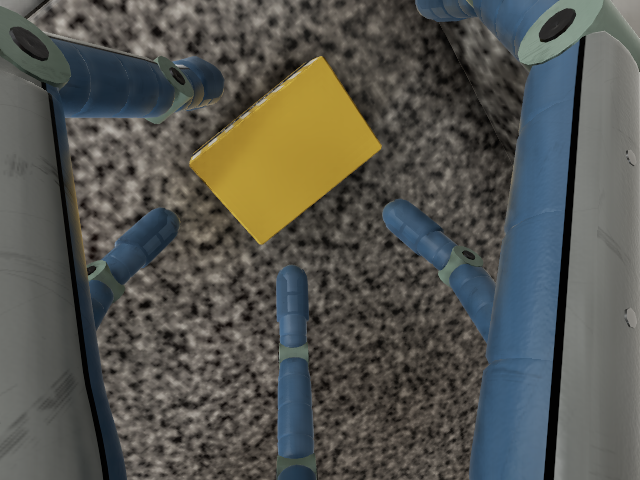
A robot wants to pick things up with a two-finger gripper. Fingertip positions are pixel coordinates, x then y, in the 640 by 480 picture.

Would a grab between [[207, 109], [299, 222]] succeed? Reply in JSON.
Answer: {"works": true}

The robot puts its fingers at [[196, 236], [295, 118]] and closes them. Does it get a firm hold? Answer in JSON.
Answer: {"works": false, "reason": "finger_hits_object"}

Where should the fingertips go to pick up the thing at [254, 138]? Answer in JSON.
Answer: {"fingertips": [[233, 87], [323, 203]]}

